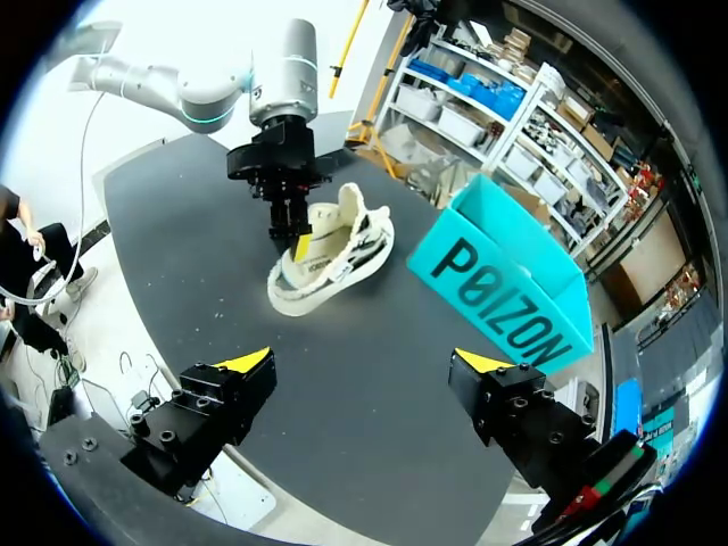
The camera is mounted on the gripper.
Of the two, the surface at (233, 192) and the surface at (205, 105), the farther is the surface at (233, 192).
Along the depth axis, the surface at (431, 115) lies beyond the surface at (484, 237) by 154cm.
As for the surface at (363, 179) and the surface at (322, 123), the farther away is the surface at (363, 179).
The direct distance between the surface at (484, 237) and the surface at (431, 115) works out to 213cm.
